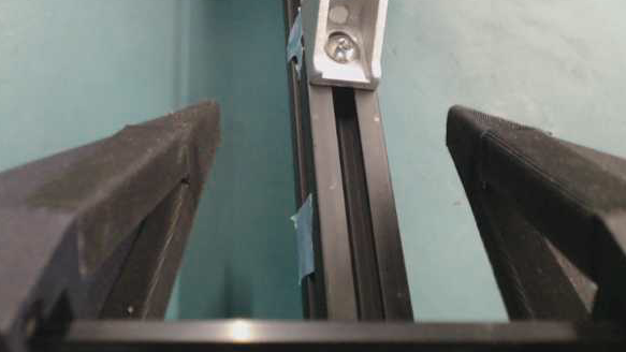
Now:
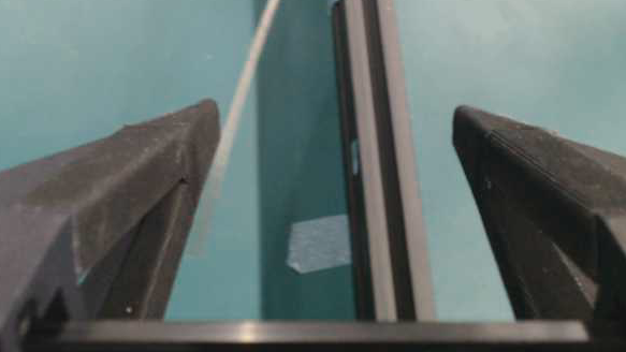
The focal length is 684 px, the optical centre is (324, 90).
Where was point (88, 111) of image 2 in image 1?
out of view
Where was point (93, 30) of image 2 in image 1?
out of view
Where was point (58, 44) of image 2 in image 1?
out of view
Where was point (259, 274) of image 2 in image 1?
out of view
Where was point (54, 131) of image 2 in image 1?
out of view
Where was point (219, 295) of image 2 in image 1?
out of view
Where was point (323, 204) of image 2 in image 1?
out of view
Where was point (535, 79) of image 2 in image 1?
out of view
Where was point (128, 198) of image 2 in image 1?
on the gripper
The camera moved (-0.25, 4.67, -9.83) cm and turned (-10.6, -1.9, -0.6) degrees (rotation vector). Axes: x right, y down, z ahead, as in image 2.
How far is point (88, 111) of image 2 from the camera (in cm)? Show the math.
In image 1: out of view, so can't triangulate
Estimated depth ≈ 24.3 cm
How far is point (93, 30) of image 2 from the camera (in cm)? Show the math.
In image 1: out of view, so can't triangulate
Estimated depth ≈ 25.8 cm
